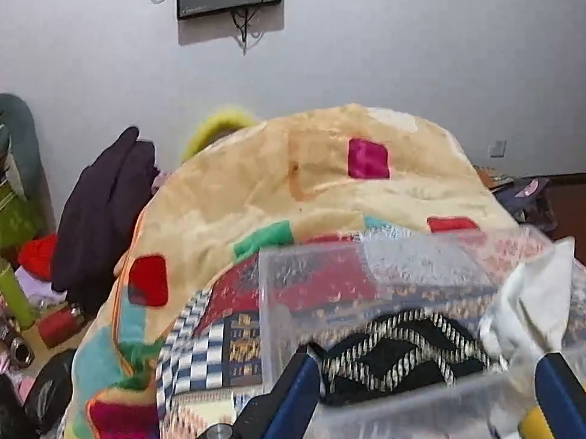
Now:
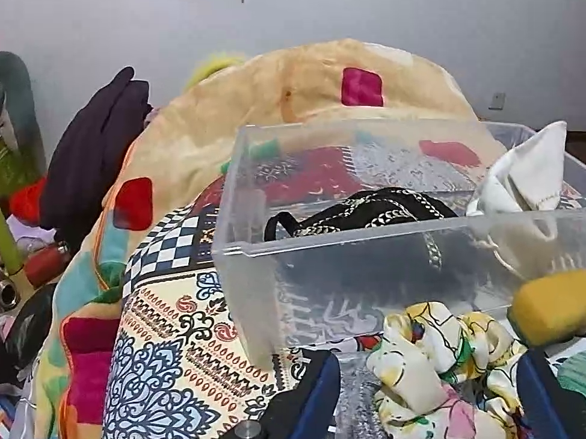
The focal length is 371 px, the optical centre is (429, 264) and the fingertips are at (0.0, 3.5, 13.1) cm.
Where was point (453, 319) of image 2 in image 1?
out of view
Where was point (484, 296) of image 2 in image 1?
[498, 411]
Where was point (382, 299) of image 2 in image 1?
[409, 422]
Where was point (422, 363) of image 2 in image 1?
out of view
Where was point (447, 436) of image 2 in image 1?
out of view
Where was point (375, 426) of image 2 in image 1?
out of view
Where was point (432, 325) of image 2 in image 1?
out of view
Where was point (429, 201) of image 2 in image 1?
[445, 321]
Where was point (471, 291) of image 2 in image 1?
[486, 407]
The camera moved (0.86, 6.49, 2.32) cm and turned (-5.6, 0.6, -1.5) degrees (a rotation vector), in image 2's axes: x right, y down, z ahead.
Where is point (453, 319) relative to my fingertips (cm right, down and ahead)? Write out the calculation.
Same point in image 1: out of view, so can't triangulate
Depth ≈ 15.9 cm
Right of the camera = (x − centre x) × depth / focal length = (453 − 429) × 15.9 / 371 = 1.0 cm
Down from the camera = (y − centre y) × depth / focal length = (319 − 264) × 15.9 / 371 = 2.4 cm
Offset = (right, down, depth) − fingertips = (1.0, 2.4, 15.9) − (0.0, 3.5, 13.1) = (1.0, -1.1, 2.8) cm
Between the fingers? no
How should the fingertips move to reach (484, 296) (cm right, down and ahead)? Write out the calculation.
Same point in image 1: (498, 411)
Lens distortion: too large to triangulate
Depth ≈ 22.2 cm
Right of the camera = (x − centre x) × depth / focal length = (484 − 429) × 22.2 / 371 = 3.3 cm
Down from the camera = (y − centre y) × depth / focal length = (296 − 264) × 22.2 / 371 = 1.9 cm
Offset = (right, down, depth) − fingertips = (3.3, 1.9, 22.2) − (0.0, 3.5, 13.1) = (3.3, -1.6, 9.1) cm
Between the fingers? no
